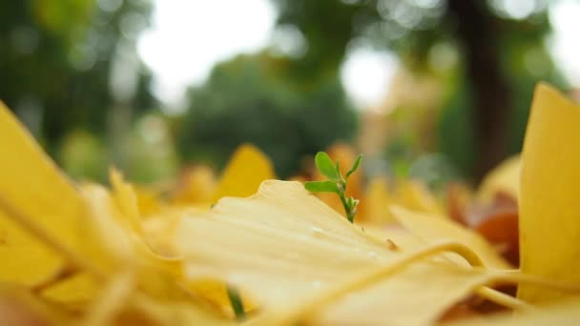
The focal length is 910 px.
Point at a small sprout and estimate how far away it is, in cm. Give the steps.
Location: (335, 182)
Endpoints: (318, 152), (354, 219)
Size in pixels = √((354 - 318)² + (219 - 152)²) = 76 px
Real size ≈ 1.8 cm
Depth = focal length × real size / size in pixels = 910 × 1.8 / 76 = 21.6 cm
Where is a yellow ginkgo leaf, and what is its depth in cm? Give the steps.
Location: (447, 232)
Endpoints: (391, 209), (509, 266)
Size in pixels = √((509 - 391)² + (266 - 209)²) = 131 px
Real size ≈ 3.6 cm
Depth = focal length × real size / size in pixels = 910 × 3.6 / 131 = 25.0 cm
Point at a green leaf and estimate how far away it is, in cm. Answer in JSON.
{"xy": [321, 187], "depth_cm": 20.7}
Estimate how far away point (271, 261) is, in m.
0.164
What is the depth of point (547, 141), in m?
0.191
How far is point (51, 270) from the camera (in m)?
0.173
